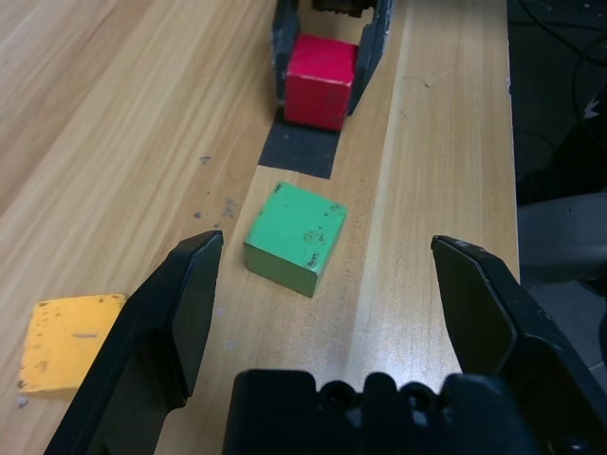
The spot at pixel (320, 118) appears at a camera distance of 25.4 centimeters.
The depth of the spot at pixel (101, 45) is 30.4 centimeters.
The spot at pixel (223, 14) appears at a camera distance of 32.8 centimeters.
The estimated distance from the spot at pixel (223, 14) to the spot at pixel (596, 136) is 95.7 centimeters.
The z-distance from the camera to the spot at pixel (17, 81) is 28.1 centimeters.
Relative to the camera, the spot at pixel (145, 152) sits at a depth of 25.4 centimeters.
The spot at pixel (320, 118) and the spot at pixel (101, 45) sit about 19.9 centimeters from each other.
